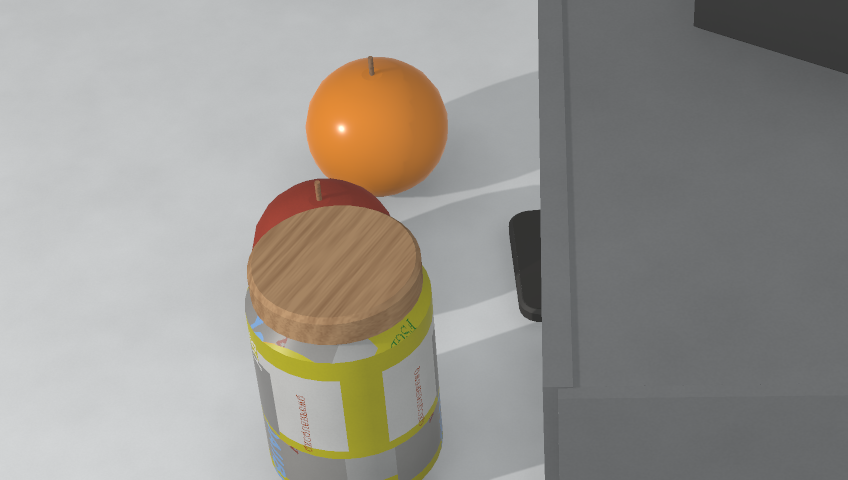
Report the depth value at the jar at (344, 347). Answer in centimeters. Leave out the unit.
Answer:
71.3
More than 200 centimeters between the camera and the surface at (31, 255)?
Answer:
No.
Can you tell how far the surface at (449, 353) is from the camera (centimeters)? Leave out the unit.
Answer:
84.3
